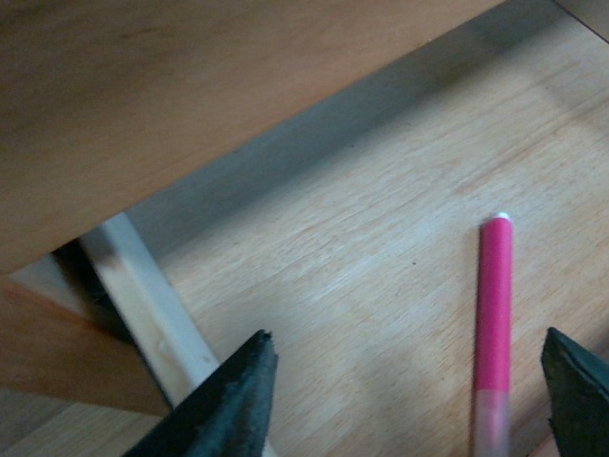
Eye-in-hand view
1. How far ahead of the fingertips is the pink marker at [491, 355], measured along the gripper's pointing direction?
9.1 centimetres
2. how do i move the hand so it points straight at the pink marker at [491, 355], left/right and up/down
right: 5.6 centimetres, down: 8.5 centimetres
